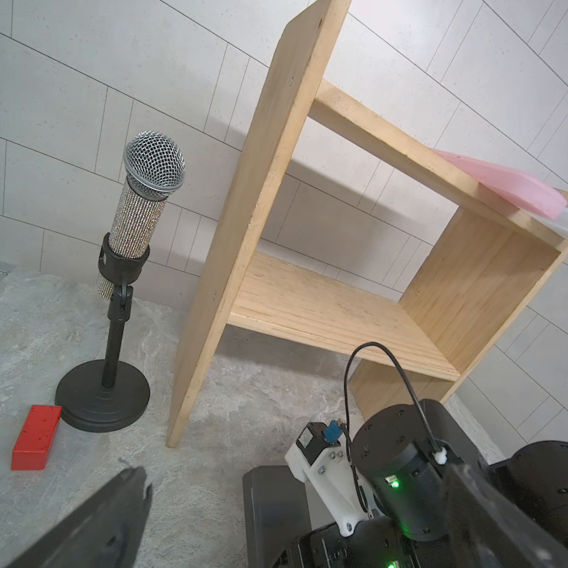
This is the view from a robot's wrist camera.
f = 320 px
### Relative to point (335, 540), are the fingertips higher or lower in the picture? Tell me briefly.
In the picture, the fingertips appear higher than point (335, 540).

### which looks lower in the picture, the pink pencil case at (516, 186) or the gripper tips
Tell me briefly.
The gripper tips are lower in the picture.

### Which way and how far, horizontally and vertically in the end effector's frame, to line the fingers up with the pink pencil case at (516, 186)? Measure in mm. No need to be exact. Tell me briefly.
Shift 204 millimetres to the right and 42 millimetres up.

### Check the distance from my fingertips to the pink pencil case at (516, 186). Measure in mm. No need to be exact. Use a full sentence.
The Euclidean distance from the gripper fingertips to the pink pencil case is 321 millimetres.

